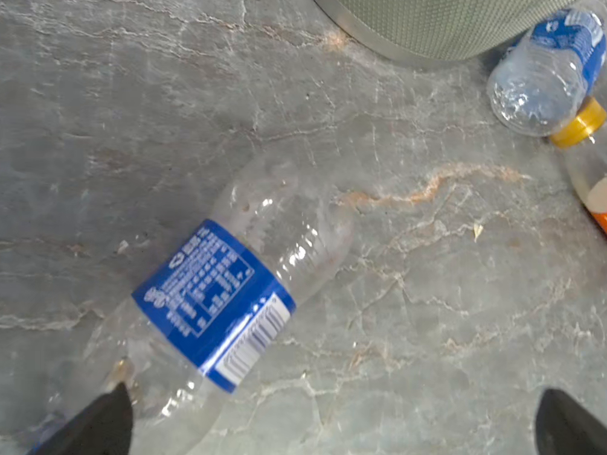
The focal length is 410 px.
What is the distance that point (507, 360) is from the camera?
0.934 ft

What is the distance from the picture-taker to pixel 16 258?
7.34 inches

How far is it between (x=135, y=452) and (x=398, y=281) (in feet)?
0.526

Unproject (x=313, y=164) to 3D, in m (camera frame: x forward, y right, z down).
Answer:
(0.244, 0.006, -0.036)

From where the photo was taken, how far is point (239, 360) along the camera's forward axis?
168 millimetres

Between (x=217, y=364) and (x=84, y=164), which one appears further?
(x=84, y=164)

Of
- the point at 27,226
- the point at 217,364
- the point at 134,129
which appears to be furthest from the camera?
the point at 134,129

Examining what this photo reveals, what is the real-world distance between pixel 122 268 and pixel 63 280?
0.079ft

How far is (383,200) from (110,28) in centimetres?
18.0

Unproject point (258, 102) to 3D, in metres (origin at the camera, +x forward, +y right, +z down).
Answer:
(0.235, -0.026, -0.069)

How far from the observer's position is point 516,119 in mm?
298

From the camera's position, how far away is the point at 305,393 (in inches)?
9.02

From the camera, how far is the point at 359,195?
25.4cm

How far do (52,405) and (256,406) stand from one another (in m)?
0.090

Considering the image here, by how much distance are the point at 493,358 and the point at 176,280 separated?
222 millimetres

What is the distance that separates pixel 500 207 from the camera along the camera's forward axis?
29.9 centimetres

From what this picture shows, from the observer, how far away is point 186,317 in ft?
0.520

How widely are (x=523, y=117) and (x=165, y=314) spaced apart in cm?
27.6

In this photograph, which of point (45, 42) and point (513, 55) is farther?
point (513, 55)

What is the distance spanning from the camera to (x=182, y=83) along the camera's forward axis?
0.722 feet

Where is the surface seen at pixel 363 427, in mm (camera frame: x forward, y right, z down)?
(239, 35, 104)

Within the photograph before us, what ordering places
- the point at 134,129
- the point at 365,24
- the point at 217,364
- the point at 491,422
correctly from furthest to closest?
the point at 491,422, the point at 365,24, the point at 134,129, the point at 217,364

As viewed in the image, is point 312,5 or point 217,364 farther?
point 312,5
